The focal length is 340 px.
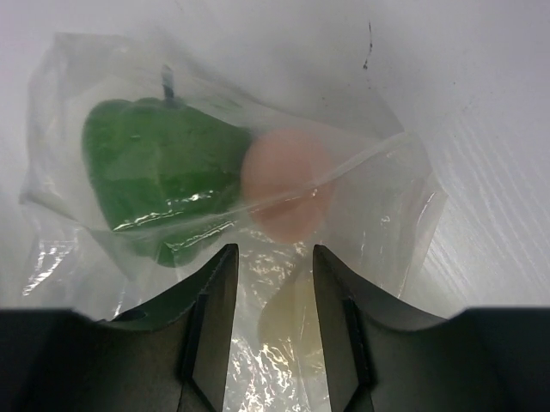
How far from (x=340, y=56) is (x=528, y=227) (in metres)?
0.13

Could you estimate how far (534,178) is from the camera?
16.7 centimetres

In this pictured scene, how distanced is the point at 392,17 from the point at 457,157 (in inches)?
3.18

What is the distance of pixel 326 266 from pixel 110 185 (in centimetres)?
12.1

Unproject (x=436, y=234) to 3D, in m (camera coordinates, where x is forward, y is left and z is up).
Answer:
(0.183, -0.086, -0.014)

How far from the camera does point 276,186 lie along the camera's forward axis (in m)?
0.18

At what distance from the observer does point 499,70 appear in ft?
0.54

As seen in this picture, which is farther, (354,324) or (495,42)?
(495,42)

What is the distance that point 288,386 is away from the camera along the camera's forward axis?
21.2cm

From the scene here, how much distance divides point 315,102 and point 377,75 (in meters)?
0.04

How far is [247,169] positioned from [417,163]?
9.2 cm

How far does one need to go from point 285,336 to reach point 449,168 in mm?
136

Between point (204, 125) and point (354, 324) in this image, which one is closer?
point (354, 324)

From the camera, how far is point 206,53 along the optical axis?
0.20 m

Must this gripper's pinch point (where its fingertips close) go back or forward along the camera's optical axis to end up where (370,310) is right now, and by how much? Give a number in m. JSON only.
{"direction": "back", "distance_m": 0.071}

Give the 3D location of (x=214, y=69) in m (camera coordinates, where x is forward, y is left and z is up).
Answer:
(0.202, 0.039, 0.084)

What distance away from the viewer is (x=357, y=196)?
191mm

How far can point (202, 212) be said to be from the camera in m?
0.17

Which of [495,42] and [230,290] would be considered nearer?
[230,290]

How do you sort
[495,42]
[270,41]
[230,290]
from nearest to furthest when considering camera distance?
[230,290]
[495,42]
[270,41]

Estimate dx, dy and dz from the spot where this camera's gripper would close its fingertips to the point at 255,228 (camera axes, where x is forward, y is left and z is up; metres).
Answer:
(0.049, 0.012, 0.008)

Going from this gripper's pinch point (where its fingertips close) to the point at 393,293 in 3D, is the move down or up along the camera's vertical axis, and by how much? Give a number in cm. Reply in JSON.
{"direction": "down", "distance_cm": 2.8}

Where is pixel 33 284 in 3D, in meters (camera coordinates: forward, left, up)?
(0.260, 0.192, -0.059)

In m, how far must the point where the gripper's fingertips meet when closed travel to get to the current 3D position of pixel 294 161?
0.06

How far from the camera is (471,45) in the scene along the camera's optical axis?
167 mm

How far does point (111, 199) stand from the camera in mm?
174

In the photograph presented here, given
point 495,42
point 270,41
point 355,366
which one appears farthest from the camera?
point 270,41
